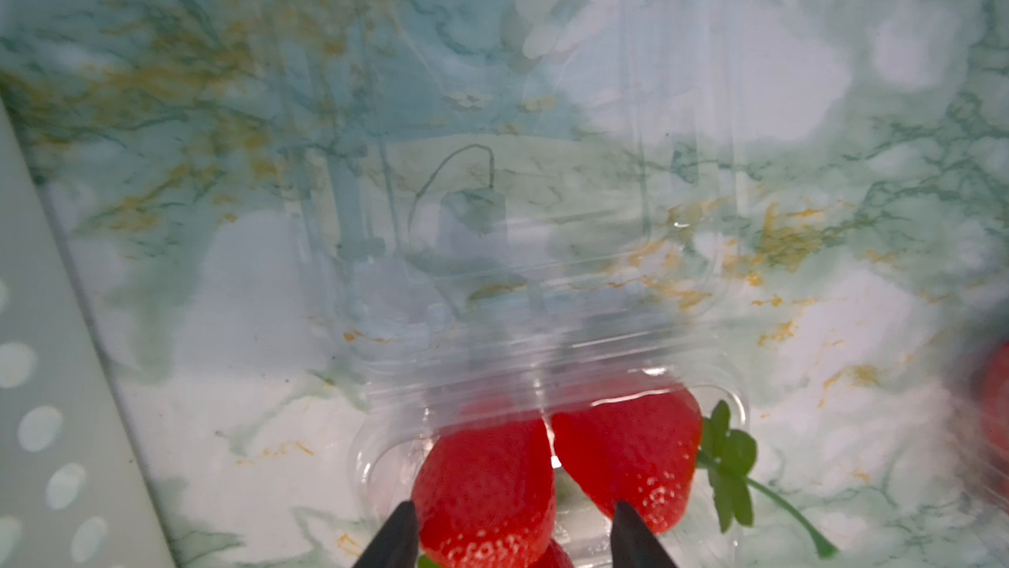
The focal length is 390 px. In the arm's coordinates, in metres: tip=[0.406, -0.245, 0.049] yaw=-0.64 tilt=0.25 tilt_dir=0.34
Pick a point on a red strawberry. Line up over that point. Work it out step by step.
Red strawberry: pixel (485, 479)
Spot straight below the gripper: (504, 510)
Offset right in the picture ≈ -0.004 m
Offset up in the picture ≈ 0.005 m
Picture right, in the arm's axes = (cos(yaw), sin(yaw)) = (cos(-0.64), sin(-0.64)) = (0.802, -0.597)
Picture up, in the arm's axes = (-sin(yaw), cos(yaw)) = (0.597, 0.802)
Move = offset right × picture right + offset up × picture up = -0.004 × (0.802, -0.597) + 0.005 × (0.597, 0.802) = (0.000, 0.006) m
New position = tip + move = (0.406, -0.245) + (0.000, 0.006) = (0.406, -0.239) m
Distance to move = √(0.000² + 0.006²) = 0.006 m
Lined up already (within 0.02 m)? 0.006 < 0.02, so yes
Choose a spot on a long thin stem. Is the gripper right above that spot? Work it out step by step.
Long thin stem: pixel (825, 547)
Spot straight below the gripper: (504, 510)
Offset right in the picture ≈ 0.137 m
Offset up in the picture ≈ -0.062 m
Picture right, in the arm's axes = (cos(yaw), sin(yaw)) = (cos(-0.64), sin(-0.64)) = (0.802, -0.597)
Picture up, in the arm's axes = (-sin(yaw), cos(yaw)) = (0.597, 0.802)
Move = offset right × picture right + offset up × picture up = 0.137 × (0.802, -0.597) + (-0.062) × (0.597, 0.802) = (0.073, -0.132) m
New position = tip + move = (0.406, -0.245) + (0.073, -0.132) = (0.479, -0.377) m
Distance to move = √(0.073² + (-0.132)²) = 0.151 m
Lined up (within 0.02 m)? 0.151 ≥ 0.02, so no
